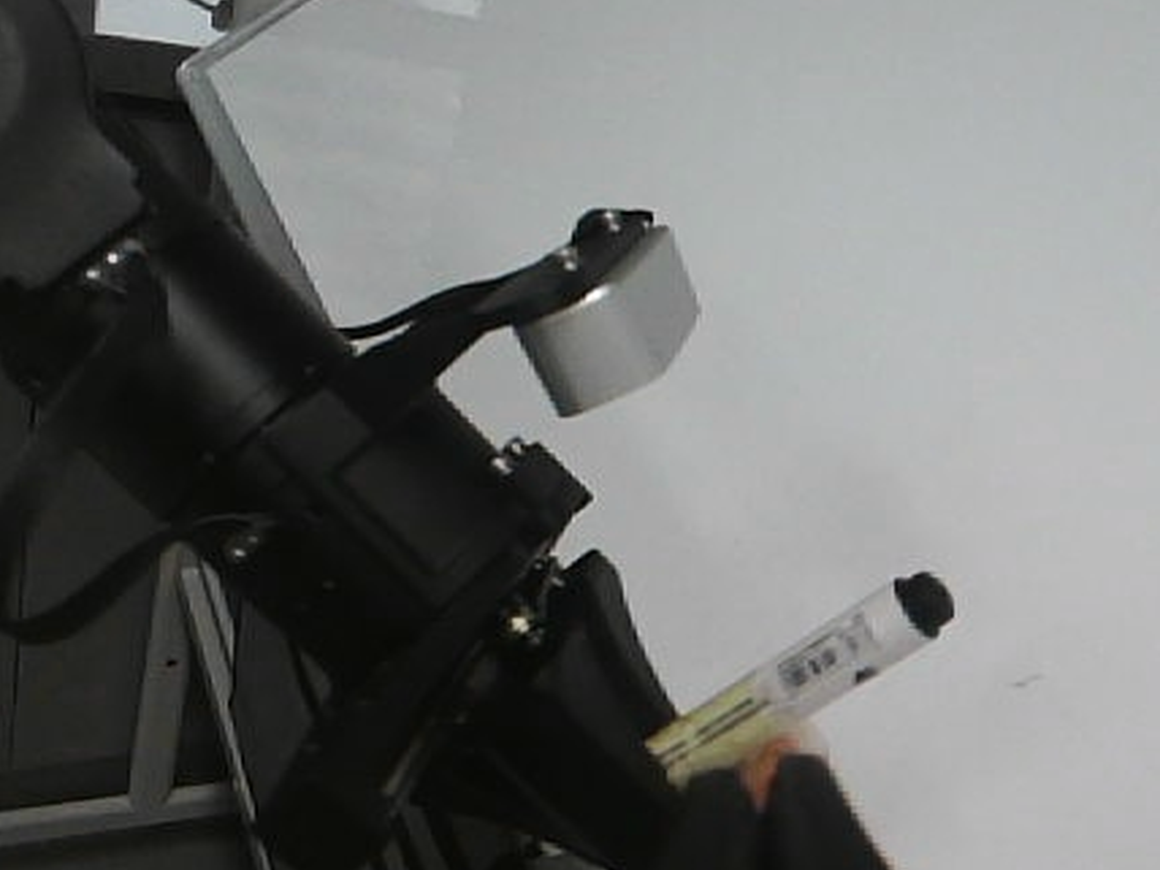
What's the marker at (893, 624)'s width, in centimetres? 1.5 centimetres
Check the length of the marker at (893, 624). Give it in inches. 3.0 inches
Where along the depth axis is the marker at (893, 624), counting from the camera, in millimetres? 298 millimetres
